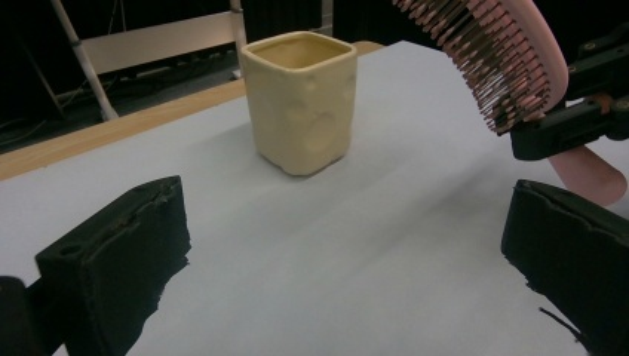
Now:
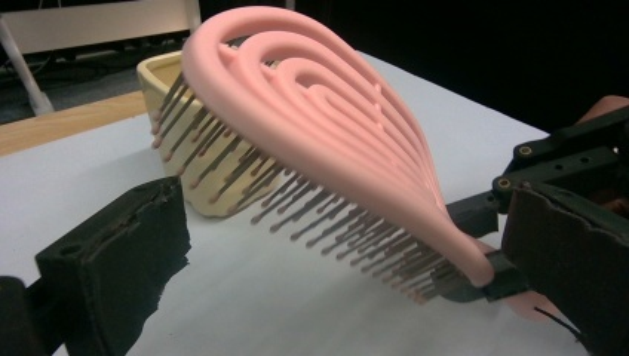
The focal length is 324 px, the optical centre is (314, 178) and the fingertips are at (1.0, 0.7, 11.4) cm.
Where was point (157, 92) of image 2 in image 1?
[265, 71]
